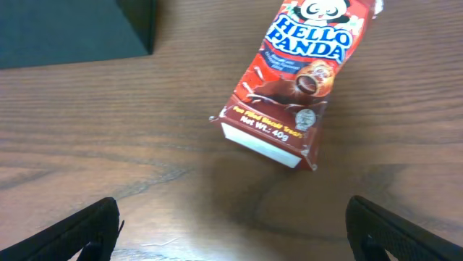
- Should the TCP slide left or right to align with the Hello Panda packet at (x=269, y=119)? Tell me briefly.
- Looks like right.
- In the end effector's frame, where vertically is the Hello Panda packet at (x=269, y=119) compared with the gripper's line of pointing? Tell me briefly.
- 1.8 cm up relative to the gripper axis.
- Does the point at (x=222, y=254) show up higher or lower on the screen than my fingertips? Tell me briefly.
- The point at (x=222, y=254) is lower in the shot.
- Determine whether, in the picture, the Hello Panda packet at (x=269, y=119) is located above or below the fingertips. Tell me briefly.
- In the picture, the Hello Panda packet at (x=269, y=119) is above the fingertips.
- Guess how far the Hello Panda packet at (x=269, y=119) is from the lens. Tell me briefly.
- About 14.1 cm from the camera.
